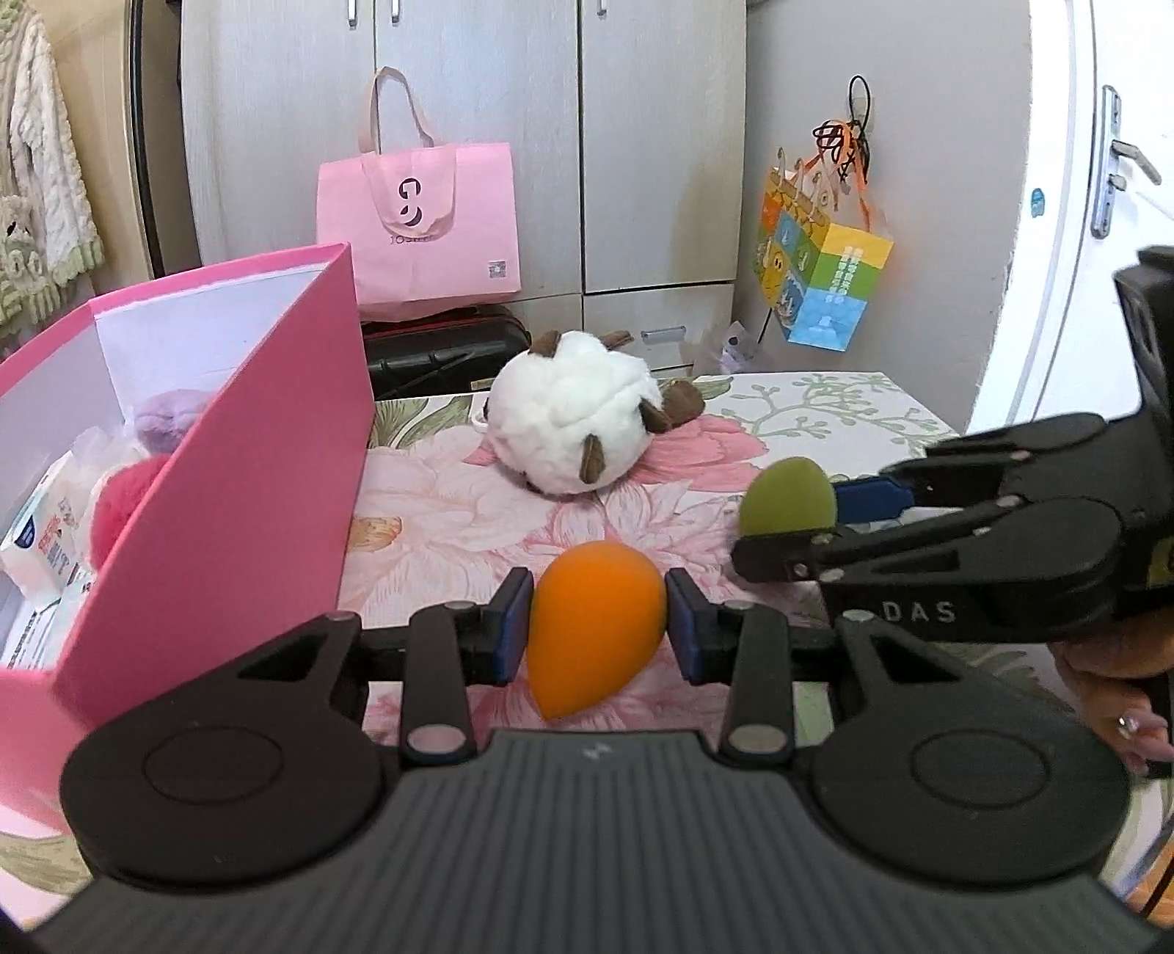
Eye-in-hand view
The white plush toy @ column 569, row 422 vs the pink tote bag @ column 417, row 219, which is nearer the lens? The white plush toy.
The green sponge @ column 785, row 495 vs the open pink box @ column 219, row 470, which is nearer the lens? The open pink box.
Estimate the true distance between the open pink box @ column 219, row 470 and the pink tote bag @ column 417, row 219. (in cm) 74.2 centimeters.
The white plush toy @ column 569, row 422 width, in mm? 79 millimeters.
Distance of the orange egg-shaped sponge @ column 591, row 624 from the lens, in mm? 134 millimeters.
